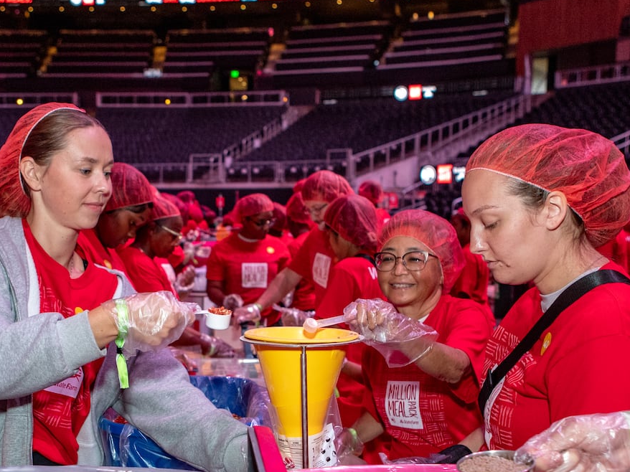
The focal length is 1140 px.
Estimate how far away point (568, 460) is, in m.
1.781
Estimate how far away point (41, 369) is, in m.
2.070
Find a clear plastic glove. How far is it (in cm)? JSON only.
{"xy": [588, 453], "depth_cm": 180.2}
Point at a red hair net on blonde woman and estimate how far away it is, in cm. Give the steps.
Pixel: (565, 171)
Endpoints: (490, 137), (629, 203)
Size in pixels = √((629 - 490)² + (203 - 137)²) = 154 px
True size ≈ 30.2 cm
Distance = focal length · true size / size in pixels = 1140 · 30.2 / 154 = 223.6 cm
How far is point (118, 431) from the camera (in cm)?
253.4
